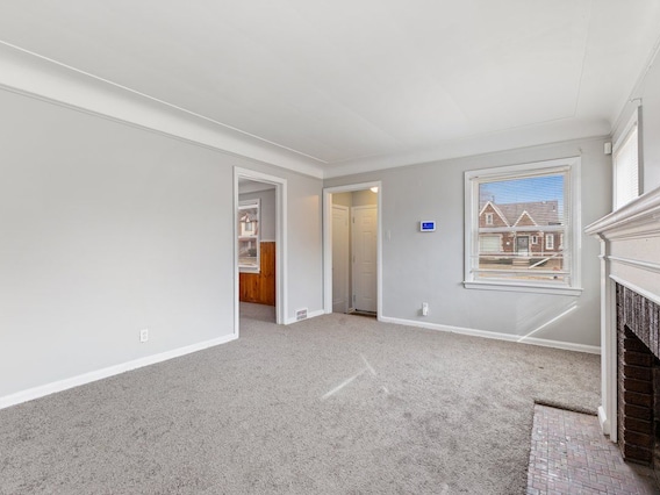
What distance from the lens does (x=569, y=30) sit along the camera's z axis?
2152 mm

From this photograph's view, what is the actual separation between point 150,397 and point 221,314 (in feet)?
5.01

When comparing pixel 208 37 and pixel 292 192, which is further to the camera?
pixel 292 192

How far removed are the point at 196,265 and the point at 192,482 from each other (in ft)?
8.05

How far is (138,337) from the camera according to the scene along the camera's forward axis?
3.24 metres

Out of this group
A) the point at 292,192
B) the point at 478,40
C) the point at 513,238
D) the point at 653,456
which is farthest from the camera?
the point at 292,192

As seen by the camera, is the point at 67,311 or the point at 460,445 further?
the point at 67,311

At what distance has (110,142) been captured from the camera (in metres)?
3.03

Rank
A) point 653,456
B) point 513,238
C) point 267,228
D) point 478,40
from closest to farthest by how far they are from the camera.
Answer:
1. point 653,456
2. point 478,40
3. point 513,238
4. point 267,228

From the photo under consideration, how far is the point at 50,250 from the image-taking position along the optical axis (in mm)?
2645

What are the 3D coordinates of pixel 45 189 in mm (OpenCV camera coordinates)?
(-2243, -453, 2623)

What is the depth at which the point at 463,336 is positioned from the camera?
440 cm

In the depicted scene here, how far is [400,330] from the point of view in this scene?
15.3ft

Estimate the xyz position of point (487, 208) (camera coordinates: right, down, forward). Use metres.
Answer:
(2.03, -0.50, 4.45)

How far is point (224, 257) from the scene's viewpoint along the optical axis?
4079 mm

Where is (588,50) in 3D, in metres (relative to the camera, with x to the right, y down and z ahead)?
(1.75, -1.34, 2.36)

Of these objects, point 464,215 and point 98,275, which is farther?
point 464,215

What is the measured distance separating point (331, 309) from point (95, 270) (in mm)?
3748

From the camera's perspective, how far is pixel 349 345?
13.1ft

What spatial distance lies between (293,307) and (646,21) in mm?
4534

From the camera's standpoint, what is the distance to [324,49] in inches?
90.6

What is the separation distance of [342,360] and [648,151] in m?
2.92

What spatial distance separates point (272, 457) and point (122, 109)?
3.11m
